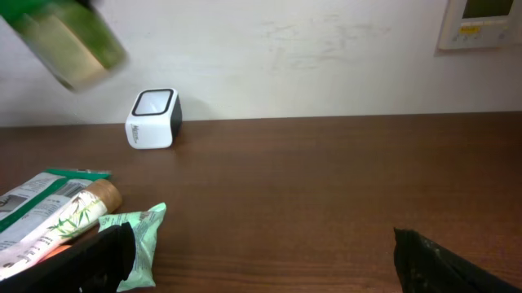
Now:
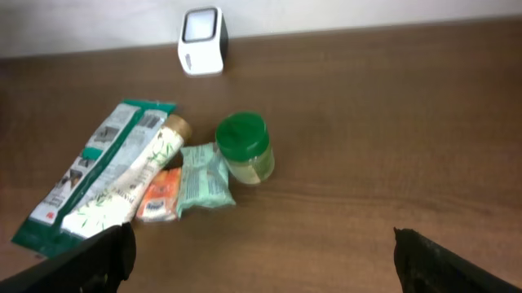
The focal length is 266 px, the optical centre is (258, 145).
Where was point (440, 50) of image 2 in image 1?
[380, 135]
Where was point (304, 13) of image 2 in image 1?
[257, 101]
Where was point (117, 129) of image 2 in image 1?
[23, 198]
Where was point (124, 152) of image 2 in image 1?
[21, 224]
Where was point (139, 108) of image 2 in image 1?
[62, 177]
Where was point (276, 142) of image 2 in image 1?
[220, 213]
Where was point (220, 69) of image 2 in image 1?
[169, 144]
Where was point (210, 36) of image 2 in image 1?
[162, 111]
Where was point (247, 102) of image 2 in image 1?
[193, 174]
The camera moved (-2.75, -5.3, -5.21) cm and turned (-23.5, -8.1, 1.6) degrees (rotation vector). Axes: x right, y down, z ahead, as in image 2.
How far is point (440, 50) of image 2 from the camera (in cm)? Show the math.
In image 1: (380, 135)
Lens distortion: small
Corrected for the turn = (380, 135) rotated by (23.5, 8.1, -1.6) degrees = (446, 6)
Parallax in y = 6 - 50 = -44 px
Pixels from centre = 6 - 145 = -139 px
Depth = (focal length * move down - pixels from centre * move ahead) / parallax = (266 * (-5.3) - (-139) * (-5.21)) / (-44) = (-1409.8 - 724.19) / (-44) = -2133.99 / (-44) = 48.5 cm
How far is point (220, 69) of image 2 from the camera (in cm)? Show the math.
In image 1: (169, 144)
Lens distortion: small
Corrected for the turn = (169, 144) rotated by (23.5, 8.1, -1.6) degrees = (202, 33)
Parallax in y = 33 - 69 = -36 px
Pixels from centre = 33 - 145 = -112 px
Depth = (focal length * move down - pixels from centre * move ahead) / parallax = (266 * (-5.3) - (-112) * (-5.21)) / (-36) = (-1409.8 - 583.52) / (-36) = -1993.32 / (-36) = 55.4 cm
